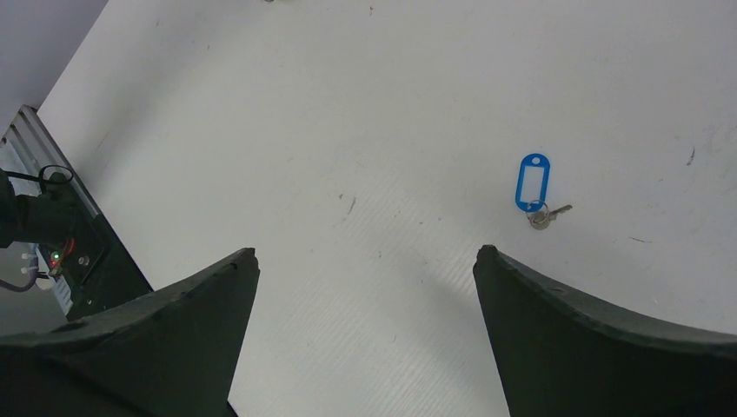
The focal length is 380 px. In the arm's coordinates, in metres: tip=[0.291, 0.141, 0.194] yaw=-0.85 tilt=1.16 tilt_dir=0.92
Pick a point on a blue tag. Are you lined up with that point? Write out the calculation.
Blue tag: pixel (535, 164)
Where the gripper would land if lowered straight down: (455, 280)
Gap right in the picture ~ 0.070 m
Gap up in the picture ~ 0.092 m
Picture right, in the arm's axes = (cos(yaw), sin(yaw)) = (cos(-0.85), sin(-0.85)) = (0.660, -0.751)
Picture up, in the arm's axes = (-sin(yaw), cos(yaw)) = (0.751, 0.660)
Move = gap right * picture right + gap up * picture up = 0.070 * (0.660, -0.751) + 0.092 * (0.751, 0.660) = (0.115, 0.008) m
New position = tip + move = (0.291, 0.141) + (0.115, 0.008) = (0.406, 0.149) m
Distance to move = sqrt(0.115**2 + 0.008**2) = 0.115 m
Lined up (within 0.02 m)? 0.115 >= 0.02, so no
